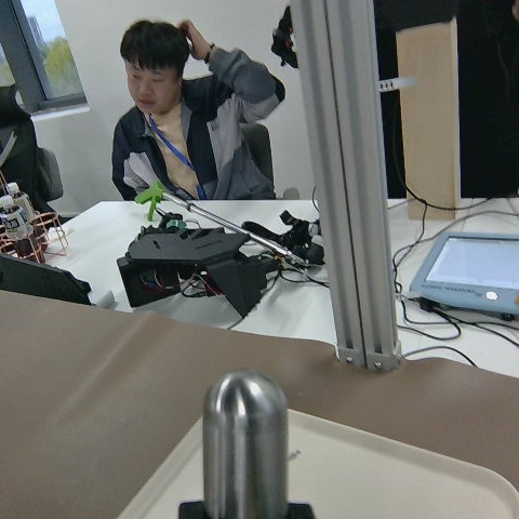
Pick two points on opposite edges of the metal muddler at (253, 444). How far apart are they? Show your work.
Physical span ≈ 2.1 cm
Endpoints: (203, 444), (287, 444)
Span in the image = 287 − 203 = 84 px
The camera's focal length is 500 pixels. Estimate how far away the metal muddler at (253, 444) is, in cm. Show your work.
Distance from the camera = focal length × physical span / span in the image = 500 × 2.1 / 84 = 12.5 cm
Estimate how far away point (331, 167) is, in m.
0.471
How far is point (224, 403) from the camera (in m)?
0.125
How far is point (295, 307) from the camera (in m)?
0.858
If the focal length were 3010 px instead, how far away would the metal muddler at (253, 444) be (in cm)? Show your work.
Distance from the camera = focal length × physical span / span in the image = 3010 × 2.1 / 84 = 75.2 cm
